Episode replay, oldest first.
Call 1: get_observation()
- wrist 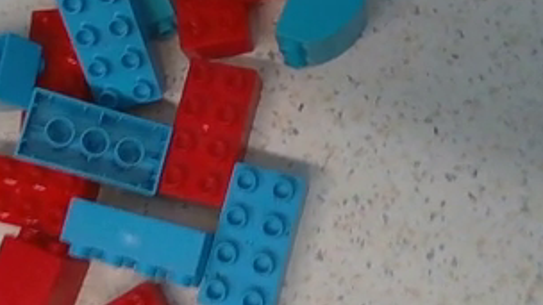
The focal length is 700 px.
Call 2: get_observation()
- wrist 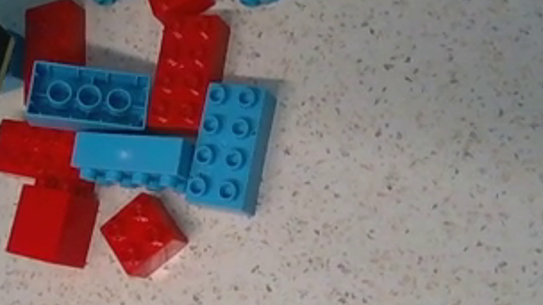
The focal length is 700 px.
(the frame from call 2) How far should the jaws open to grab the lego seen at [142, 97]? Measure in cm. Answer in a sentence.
The estimated width of the lego seen at [142, 97] is 3.4 cm.
